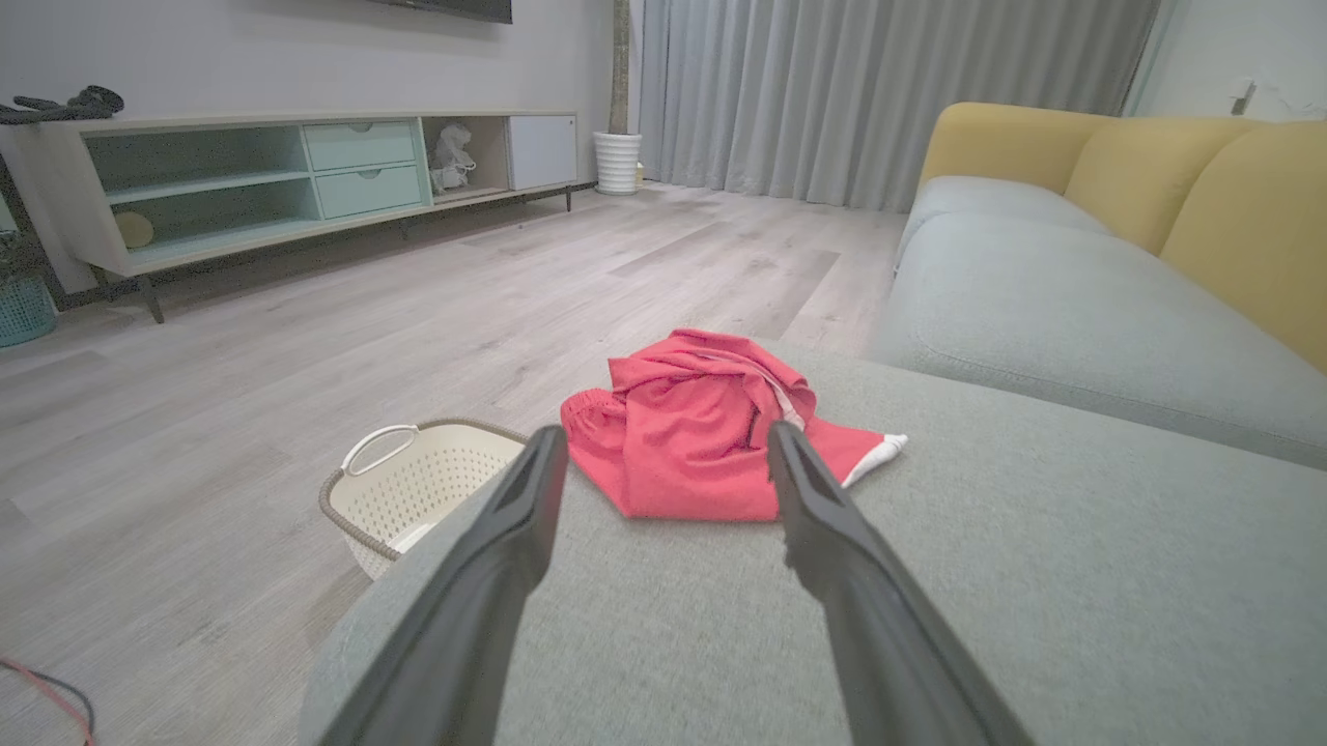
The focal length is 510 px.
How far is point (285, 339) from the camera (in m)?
1.321
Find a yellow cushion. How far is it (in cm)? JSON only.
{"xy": [1145, 159], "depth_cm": 148.7}
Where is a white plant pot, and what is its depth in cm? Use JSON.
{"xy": [615, 146], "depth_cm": 331.1}
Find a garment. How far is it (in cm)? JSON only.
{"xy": [666, 433], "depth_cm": 32.1}
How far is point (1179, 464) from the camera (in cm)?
36.1
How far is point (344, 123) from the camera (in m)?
1.647
